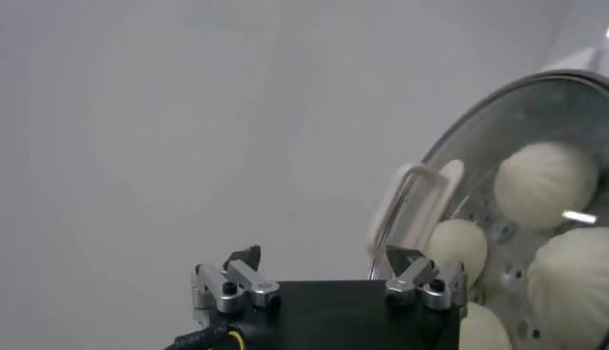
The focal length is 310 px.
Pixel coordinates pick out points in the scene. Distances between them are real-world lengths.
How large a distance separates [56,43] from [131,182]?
28.8 cm

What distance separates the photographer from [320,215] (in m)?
0.591

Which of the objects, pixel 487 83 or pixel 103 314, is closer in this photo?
pixel 103 314

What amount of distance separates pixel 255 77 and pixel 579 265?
1.754ft

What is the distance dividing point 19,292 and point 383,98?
0.752 meters

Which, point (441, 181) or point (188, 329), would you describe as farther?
point (188, 329)

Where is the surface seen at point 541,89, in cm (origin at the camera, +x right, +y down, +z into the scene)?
(18.7, -7.0, 24.7)

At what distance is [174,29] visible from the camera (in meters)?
0.580

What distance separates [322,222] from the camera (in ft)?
1.938

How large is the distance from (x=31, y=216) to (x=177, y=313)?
31.4 cm

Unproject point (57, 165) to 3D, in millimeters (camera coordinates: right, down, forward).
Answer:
(-454, -22, 562)

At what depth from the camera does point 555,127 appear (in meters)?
0.257

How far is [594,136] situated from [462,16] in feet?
1.622

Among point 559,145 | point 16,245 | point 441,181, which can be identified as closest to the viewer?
point 559,145

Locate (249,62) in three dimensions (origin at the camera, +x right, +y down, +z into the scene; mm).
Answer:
(-108, -217, 586)

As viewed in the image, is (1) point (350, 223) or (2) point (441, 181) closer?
(2) point (441, 181)

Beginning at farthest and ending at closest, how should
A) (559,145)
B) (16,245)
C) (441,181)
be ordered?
(16,245), (441,181), (559,145)

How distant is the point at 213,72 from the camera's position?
0.582 metres

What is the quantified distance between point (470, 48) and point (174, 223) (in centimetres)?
66.8

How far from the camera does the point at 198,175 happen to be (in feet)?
1.890

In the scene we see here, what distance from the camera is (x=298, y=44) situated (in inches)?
23.36

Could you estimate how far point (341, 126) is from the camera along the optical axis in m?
0.596

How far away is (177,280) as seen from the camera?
1.875 feet
